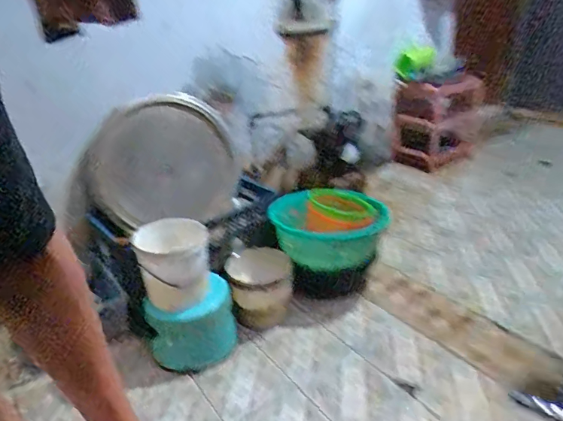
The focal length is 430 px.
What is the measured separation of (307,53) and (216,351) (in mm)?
1485

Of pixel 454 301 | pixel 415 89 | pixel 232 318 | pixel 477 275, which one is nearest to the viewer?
pixel 232 318

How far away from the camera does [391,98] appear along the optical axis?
2.25m

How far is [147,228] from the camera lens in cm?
144.0

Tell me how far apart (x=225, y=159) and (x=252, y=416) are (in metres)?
0.91

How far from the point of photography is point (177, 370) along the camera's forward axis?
1190mm

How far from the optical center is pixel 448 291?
1.43m

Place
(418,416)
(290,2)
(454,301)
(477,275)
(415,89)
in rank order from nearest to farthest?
1. (418,416)
2. (454,301)
3. (477,275)
4. (290,2)
5. (415,89)

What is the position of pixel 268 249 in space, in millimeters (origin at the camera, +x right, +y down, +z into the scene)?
(-43, 129, 1405)

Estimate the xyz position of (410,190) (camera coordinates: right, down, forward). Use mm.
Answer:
(664, -103, 2217)

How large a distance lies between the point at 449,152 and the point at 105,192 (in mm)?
1811

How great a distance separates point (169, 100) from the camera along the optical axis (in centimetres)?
154.1

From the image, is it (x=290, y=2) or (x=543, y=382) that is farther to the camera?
(x=290, y=2)

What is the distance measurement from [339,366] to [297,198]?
0.60 metres

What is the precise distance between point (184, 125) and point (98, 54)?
0.47m

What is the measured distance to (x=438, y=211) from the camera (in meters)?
1.96

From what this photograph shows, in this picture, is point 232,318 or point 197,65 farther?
point 197,65

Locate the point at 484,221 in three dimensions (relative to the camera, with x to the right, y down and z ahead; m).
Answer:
(0.858, 0.046, 1.822)

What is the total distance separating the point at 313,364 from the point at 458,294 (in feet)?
1.85

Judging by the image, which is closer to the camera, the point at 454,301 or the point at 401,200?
the point at 454,301

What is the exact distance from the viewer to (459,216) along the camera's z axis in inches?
73.47

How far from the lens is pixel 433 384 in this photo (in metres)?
1.07

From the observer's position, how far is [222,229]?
146.8 centimetres
